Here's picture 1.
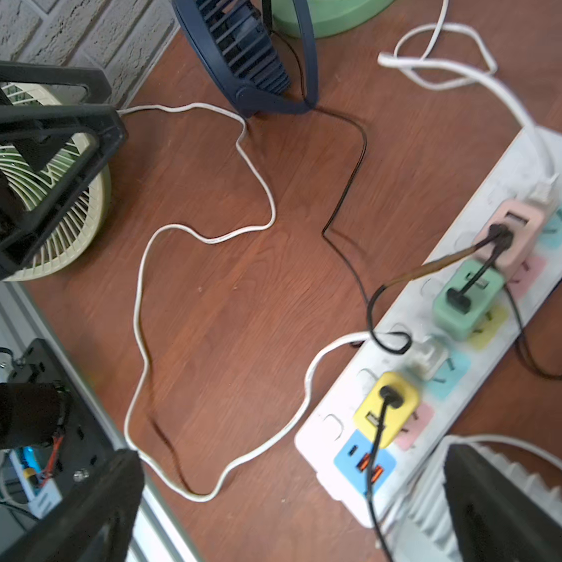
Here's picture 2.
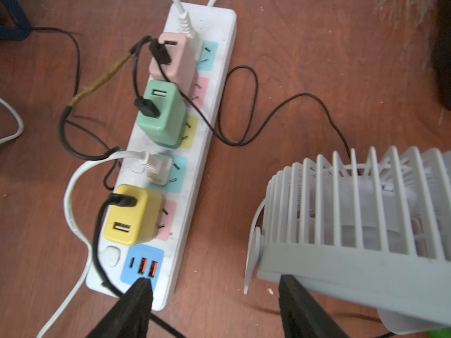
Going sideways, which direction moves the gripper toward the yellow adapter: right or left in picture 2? left
